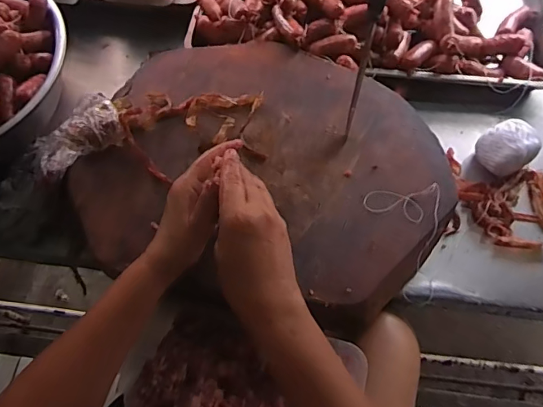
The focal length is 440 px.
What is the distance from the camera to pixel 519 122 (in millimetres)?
630

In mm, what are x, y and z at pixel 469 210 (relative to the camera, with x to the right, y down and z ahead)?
(275, 10, 643)

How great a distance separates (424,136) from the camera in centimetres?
59.2

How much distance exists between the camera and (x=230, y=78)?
0.619 m

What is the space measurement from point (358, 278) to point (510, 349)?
99.3 cm

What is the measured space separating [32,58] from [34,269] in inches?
34.94

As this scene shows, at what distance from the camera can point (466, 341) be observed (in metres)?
1.290

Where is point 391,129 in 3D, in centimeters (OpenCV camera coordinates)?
(15.6, -9.7, 59.6)

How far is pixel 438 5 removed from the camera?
0.711 meters

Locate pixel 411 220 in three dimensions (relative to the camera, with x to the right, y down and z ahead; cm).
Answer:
(16.2, 1.9, 53.2)

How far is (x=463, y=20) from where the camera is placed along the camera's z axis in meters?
0.730

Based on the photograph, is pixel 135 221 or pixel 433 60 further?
pixel 433 60

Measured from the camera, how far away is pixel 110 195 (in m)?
0.535

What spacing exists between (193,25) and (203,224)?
444 millimetres

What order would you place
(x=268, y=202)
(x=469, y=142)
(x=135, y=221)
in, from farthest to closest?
(x=469, y=142)
(x=135, y=221)
(x=268, y=202)

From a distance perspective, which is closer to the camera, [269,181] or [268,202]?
[268,202]

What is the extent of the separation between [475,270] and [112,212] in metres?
0.473

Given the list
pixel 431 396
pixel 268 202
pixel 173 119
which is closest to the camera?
pixel 268 202

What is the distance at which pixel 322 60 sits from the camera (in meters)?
0.643

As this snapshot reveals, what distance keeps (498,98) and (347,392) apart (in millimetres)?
525

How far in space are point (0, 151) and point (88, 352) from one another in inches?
14.74

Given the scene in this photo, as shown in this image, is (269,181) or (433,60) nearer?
(269,181)

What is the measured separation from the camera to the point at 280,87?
2.033 ft
